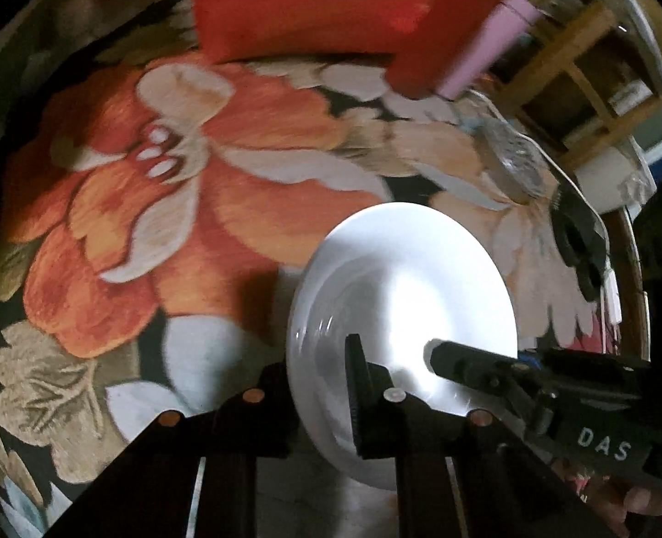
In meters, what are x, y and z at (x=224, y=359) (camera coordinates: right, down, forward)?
(-0.066, 0.057, 0.162)

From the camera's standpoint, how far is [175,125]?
0.192m

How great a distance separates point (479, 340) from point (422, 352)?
0.032 meters

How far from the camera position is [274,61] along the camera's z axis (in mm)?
255

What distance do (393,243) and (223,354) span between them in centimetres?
12.1

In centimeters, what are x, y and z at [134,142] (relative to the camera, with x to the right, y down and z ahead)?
(-16.2, -10.5, 17.5)

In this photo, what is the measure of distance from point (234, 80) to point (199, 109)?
0.056 meters

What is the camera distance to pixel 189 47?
0.223 m

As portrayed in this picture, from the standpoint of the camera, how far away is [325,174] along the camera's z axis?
228 millimetres

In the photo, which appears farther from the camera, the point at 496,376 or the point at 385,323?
the point at 385,323

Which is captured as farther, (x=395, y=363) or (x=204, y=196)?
(x=204, y=196)

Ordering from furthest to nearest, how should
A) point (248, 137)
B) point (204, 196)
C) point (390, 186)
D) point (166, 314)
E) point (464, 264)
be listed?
point (390, 186)
point (248, 137)
point (204, 196)
point (166, 314)
point (464, 264)

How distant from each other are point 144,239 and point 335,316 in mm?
140

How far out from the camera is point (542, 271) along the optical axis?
317mm

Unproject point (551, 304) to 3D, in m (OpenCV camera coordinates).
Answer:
(0.311, 0.049, 0.306)

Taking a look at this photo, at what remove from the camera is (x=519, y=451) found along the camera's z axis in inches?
1.97

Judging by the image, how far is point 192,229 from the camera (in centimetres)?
17.7

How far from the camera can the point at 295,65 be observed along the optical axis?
26.3 centimetres

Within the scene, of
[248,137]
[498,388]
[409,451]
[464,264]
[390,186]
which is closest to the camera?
[409,451]

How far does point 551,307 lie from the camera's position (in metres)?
0.305

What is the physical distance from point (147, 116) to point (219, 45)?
0.107m

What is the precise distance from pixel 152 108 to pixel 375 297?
0.249 m

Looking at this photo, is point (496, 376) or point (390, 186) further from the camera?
point (390, 186)
